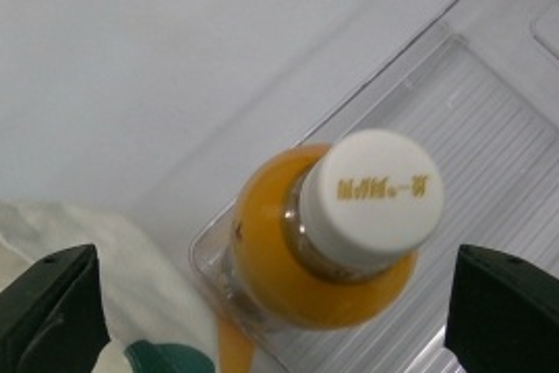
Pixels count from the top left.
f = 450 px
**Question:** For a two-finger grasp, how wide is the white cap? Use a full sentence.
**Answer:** Edge to edge, the white cap spans 3 centimeters.

